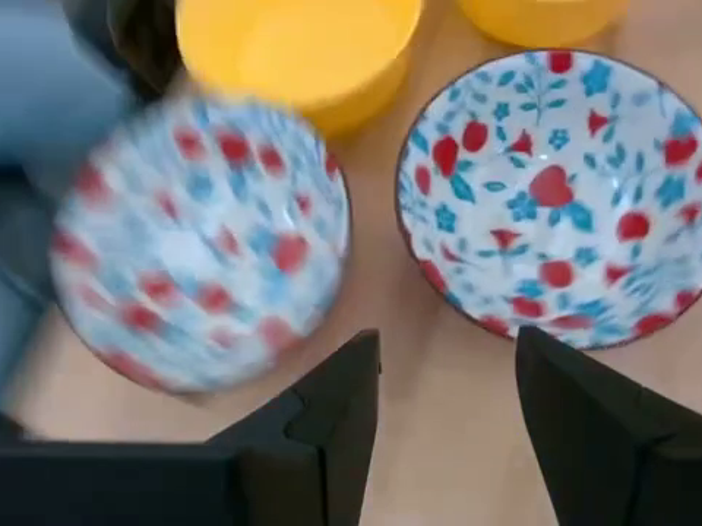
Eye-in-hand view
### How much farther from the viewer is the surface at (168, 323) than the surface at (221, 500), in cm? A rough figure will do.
approximately 17 cm

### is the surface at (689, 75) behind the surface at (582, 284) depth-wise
yes

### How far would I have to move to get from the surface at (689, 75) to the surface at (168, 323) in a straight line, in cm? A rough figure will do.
approximately 27 cm

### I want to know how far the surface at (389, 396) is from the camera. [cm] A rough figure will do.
approximately 21 cm

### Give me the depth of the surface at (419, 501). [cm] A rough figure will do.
approximately 20 cm

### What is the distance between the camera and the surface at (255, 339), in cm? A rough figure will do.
approximately 20 cm

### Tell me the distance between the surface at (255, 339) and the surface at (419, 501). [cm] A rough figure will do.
approximately 10 cm

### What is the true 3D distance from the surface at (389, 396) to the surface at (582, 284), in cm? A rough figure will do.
approximately 10 cm

